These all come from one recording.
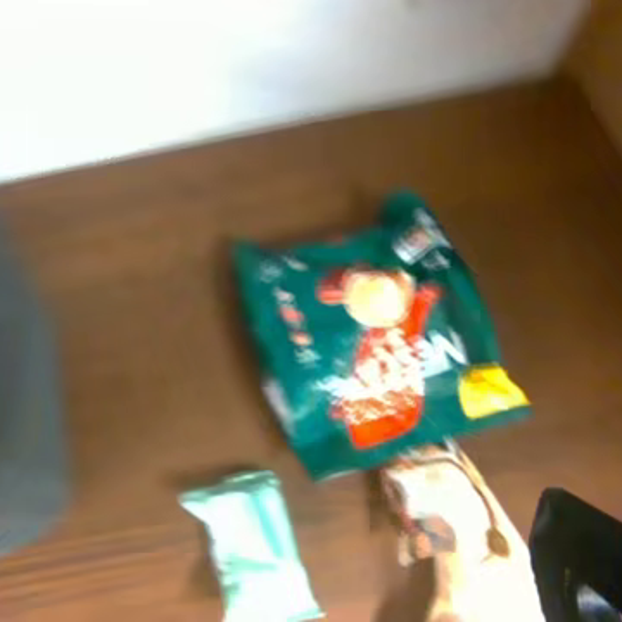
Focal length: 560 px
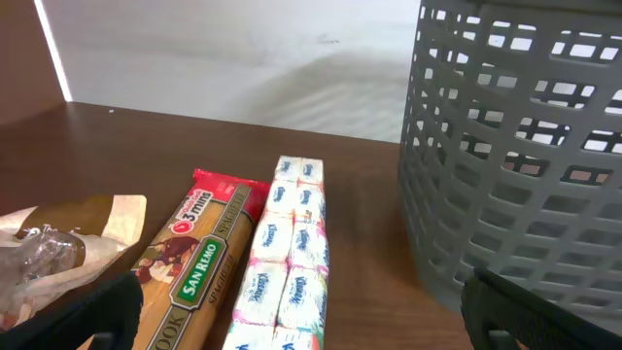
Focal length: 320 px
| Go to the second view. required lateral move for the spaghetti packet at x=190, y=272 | left |
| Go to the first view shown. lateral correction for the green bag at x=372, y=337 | right 0.09 m |
